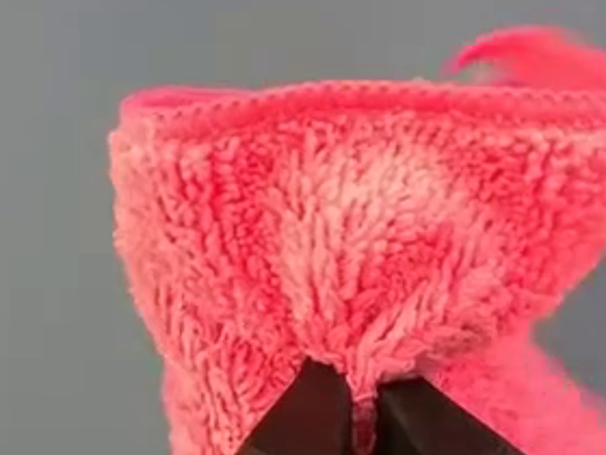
Depth to point [561, 189], please.
~103 millimetres.
Could you work out the distance between point [494, 313] and point [446, 440]?
~32 millimetres.
Along the viewing direction, how far away is point [494, 313]?
~102 millimetres.
point [325, 44] further than 160 millimetres from cam
Yes.
Which one is closer up, point [451, 254] or point [446, 440]?
Point [446, 440].
Would point [310, 317] be more than 58 millimetres from the camera in this shot?
Yes.
